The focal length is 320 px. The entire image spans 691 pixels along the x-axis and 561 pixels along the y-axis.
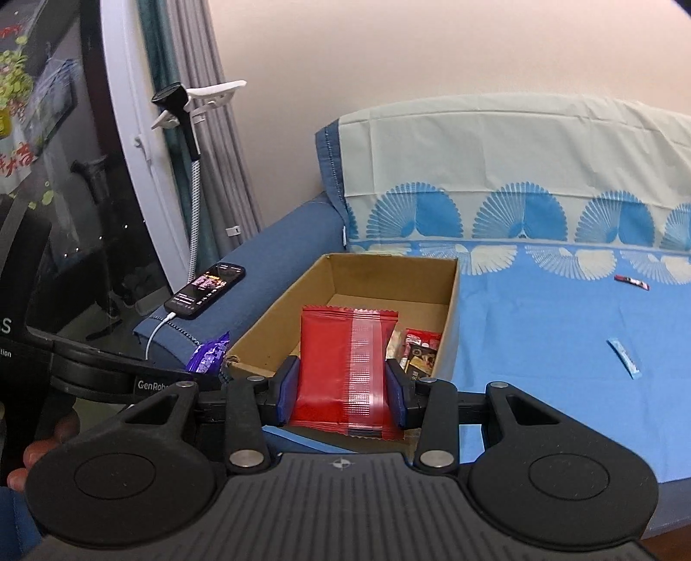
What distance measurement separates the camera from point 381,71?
2.819 ft

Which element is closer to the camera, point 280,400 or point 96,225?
point 280,400

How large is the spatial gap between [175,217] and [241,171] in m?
0.326

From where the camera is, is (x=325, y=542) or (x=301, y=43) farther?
(x=301, y=43)

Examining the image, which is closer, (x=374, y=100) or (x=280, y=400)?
(x=280, y=400)

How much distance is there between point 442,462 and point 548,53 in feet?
3.587

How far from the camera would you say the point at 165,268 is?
1.215m

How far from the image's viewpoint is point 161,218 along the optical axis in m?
1.155

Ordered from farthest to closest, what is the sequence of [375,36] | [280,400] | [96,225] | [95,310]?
[95,310]
[96,225]
[375,36]
[280,400]

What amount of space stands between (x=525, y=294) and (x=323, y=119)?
0.861 metres

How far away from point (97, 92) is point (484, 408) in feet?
5.256

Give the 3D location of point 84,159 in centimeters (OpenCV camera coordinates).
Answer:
(-120.4, -60.4, 105.7)

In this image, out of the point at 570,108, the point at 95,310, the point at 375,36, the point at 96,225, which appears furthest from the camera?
the point at 95,310

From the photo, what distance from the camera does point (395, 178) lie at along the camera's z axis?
858 mm

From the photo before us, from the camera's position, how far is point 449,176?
2.629 ft

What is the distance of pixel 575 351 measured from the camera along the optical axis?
18.16 inches

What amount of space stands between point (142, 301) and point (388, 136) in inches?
52.92

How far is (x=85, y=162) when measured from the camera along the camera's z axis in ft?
3.493

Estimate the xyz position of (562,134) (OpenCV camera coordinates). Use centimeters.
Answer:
(58.0, -40.7, 63.2)

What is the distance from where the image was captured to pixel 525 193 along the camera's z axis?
73.5 cm

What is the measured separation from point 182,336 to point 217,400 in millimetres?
426

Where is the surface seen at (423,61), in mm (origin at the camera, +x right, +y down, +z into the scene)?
(249, -700, 791)

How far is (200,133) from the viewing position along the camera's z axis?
86.9 cm
